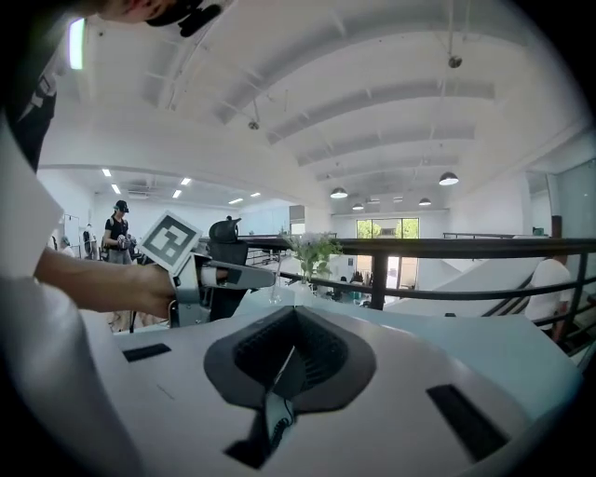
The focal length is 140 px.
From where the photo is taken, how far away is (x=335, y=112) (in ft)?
7.906

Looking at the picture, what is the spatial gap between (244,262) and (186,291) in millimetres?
702

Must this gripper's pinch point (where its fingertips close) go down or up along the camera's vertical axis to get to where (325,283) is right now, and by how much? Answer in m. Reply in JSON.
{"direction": "down", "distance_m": 0.192}

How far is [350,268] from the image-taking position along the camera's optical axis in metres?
6.469

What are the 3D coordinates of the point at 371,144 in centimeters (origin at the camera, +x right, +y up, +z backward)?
(201.0, 251.9, -319.6)

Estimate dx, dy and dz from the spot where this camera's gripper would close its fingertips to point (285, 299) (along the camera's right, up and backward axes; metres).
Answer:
(-0.048, -0.227, -0.491)

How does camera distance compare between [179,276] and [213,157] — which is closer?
[179,276]

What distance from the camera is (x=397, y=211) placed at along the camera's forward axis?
5.112m

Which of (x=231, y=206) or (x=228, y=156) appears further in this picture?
(x=231, y=206)

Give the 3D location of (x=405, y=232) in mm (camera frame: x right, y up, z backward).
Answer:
(4713, 194, -5275)

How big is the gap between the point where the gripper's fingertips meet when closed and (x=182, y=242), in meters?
0.144

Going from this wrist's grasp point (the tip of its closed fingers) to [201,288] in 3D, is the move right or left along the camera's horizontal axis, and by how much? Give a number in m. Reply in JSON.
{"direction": "left", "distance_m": 0.125}

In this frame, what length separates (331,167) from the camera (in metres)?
4.570

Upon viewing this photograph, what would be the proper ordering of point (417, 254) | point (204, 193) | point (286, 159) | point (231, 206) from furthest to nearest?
point (231, 206)
point (204, 193)
point (286, 159)
point (417, 254)

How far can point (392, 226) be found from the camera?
554.1 centimetres

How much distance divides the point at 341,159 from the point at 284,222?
3145 mm

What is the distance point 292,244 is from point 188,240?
1.336 ft

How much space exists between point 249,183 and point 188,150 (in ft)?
5.433

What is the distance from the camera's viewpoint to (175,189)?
4295mm

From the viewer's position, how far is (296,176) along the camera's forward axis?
4.678 m

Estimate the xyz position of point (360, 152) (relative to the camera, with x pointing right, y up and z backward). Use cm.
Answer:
(185.7, 248.6, -357.3)

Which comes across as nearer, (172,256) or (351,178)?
(172,256)

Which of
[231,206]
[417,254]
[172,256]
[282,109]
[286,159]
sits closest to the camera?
[172,256]

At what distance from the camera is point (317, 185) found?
549.8cm

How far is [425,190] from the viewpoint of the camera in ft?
13.937

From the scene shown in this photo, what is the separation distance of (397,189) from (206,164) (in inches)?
250.56

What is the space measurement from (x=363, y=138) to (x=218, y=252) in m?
4.321
